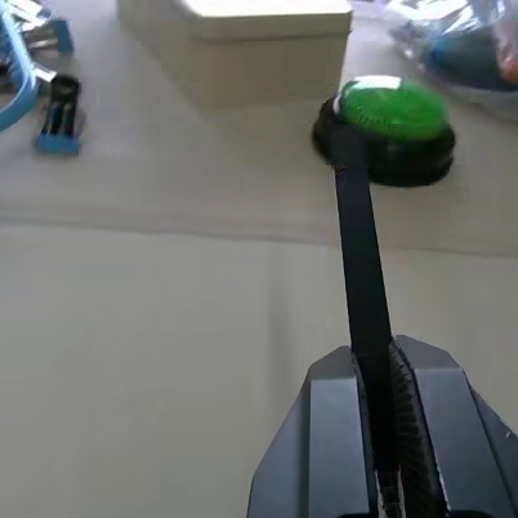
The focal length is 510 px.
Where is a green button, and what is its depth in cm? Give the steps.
Pixel: (391, 111)
Edges: (321, 108), (452, 152)
Apparent size = √((452 − 321)² + (152 − 108)²) = 138 px
Actual size ≈ 7.8 cm
Distance = focal length × actual size ÷ apparent size = 510 × 7.8 ÷ 138 = 28.8 cm
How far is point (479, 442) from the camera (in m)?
0.07
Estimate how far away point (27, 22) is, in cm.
29.7
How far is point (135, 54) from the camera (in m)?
0.33
